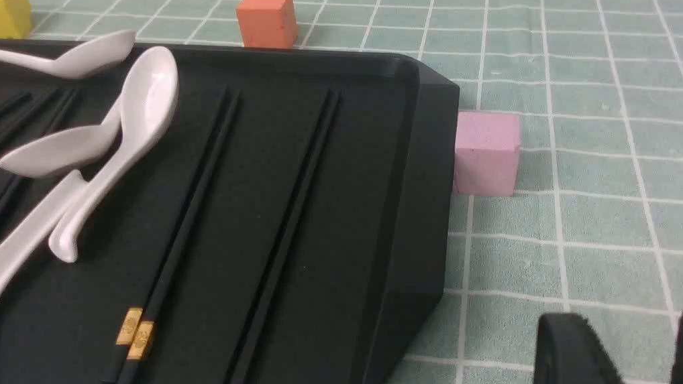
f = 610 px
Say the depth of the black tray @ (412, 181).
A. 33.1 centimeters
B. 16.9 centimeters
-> A
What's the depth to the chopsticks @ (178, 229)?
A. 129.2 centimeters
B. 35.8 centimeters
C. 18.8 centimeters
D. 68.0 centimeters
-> B
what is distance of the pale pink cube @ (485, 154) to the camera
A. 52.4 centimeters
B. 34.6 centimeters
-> B
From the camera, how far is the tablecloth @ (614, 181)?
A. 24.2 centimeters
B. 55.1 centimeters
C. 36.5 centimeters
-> C
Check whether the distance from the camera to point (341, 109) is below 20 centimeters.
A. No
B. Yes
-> A
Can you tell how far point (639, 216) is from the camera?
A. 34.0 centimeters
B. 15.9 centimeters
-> A
